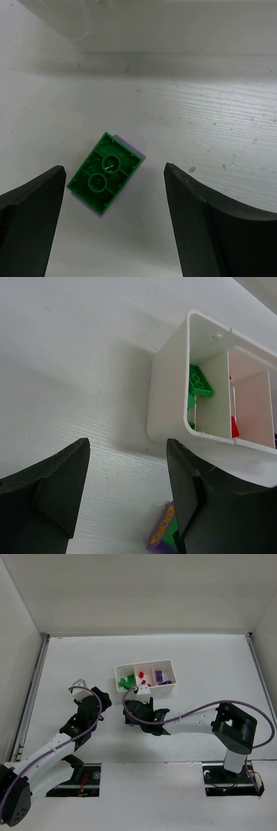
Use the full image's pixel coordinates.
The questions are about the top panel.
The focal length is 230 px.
lens-to-point (105, 32) distance ... 6.0 in
point (262, 80) z-depth ... 7.3 in
point (179, 175) depth value ... 4.7 in
point (169, 107) depth estimate ... 7.5 in
point (140, 22) camera depth ... 5.3 in
camera depth of point (260, 22) ... 5.2 in
depth of point (237, 133) ... 7.3 in
